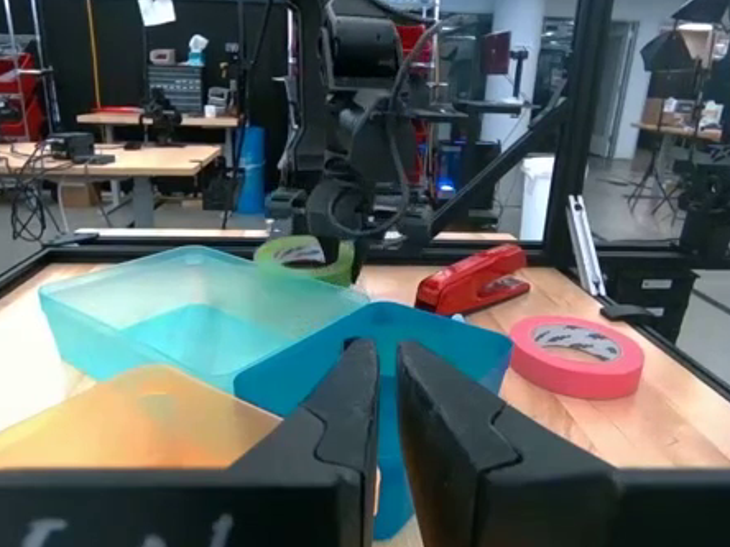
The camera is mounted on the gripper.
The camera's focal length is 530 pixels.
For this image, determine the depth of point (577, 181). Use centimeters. 75.7 centimeters.
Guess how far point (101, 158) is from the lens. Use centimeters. That's 204.1 centimeters.
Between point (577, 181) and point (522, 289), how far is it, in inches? Straight line: 7.6 inches.
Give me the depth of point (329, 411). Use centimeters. Estimated at 7.3 centimeters.
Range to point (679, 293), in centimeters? Close to 82.2 centimeters.
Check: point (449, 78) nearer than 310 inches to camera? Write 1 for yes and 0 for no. 1
